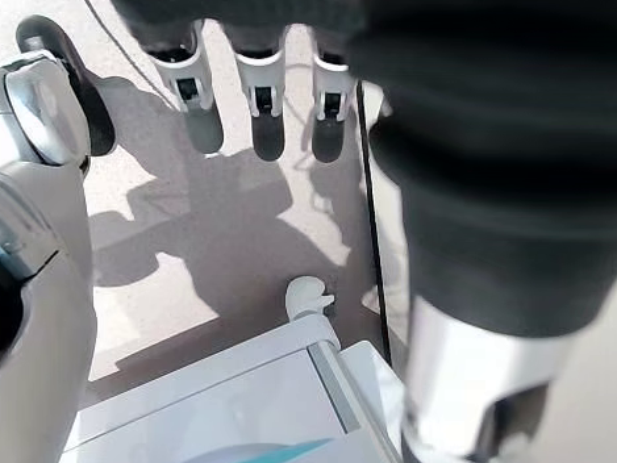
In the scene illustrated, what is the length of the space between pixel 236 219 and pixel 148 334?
1.054 feet

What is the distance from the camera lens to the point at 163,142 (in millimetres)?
747

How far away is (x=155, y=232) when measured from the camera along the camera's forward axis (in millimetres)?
794

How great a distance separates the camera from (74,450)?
2.206 feet

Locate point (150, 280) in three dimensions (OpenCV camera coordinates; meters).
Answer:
(-0.329, 0.102, 0.821)

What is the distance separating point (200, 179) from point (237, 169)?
0.074 m

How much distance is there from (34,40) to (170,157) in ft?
0.824

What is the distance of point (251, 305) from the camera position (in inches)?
35.42

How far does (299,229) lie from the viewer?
87.2cm

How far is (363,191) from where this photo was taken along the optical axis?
883 mm

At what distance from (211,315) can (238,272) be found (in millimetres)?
117

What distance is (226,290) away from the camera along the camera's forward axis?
34.32 inches

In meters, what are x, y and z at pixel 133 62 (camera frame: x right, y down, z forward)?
(-0.283, -0.269, 0.673)

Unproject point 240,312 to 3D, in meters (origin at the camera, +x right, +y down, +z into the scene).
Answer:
(-0.158, 0.183, 0.896)

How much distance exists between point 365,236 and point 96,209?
54.8cm

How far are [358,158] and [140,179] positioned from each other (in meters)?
0.430

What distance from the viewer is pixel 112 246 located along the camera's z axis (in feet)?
2.557

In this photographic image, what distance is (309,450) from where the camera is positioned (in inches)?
12.43
